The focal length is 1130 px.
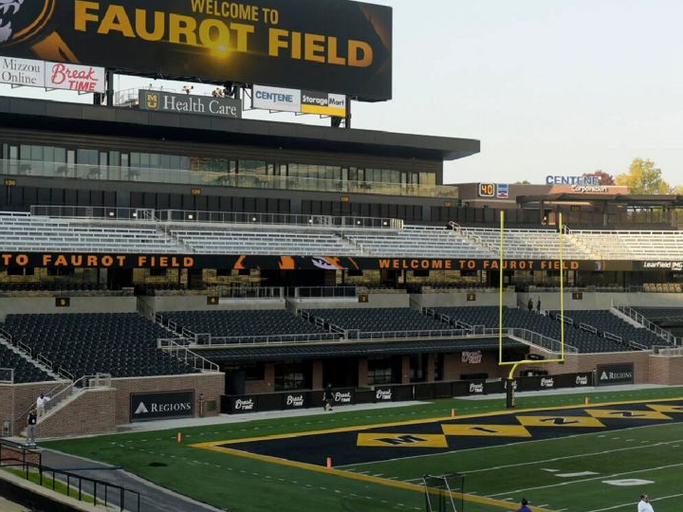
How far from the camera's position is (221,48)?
203ft

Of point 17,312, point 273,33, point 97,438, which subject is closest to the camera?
point 97,438

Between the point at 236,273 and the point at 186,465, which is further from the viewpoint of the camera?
the point at 236,273

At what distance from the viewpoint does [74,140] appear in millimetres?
59761

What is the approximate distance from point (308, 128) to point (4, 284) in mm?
20901

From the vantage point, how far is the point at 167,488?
109ft

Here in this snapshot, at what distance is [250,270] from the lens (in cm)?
6395

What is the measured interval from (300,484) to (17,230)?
2589cm

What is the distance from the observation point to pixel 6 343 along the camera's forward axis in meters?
48.1

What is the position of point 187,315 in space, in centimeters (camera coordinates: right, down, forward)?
(-787, 303, 5744)

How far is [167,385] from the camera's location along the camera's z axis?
156 ft

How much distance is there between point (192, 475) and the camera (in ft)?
116

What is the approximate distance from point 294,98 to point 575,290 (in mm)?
24221

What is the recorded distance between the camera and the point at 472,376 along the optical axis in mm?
63903

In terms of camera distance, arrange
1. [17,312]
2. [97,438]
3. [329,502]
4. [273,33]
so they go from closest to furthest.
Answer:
[329,502] → [97,438] → [17,312] → [273,33]

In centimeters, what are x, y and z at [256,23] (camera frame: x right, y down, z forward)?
(-474, -1302, 6282)

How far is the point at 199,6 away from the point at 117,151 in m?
9.10

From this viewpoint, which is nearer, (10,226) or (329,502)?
(329,502)

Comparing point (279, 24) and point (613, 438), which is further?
point (279, 24)

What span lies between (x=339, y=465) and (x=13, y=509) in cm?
1435

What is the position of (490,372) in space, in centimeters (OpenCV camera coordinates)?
(835, 651, 6441)

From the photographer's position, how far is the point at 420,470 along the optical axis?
37.0 metres

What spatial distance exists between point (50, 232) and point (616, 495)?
32278 millimetres
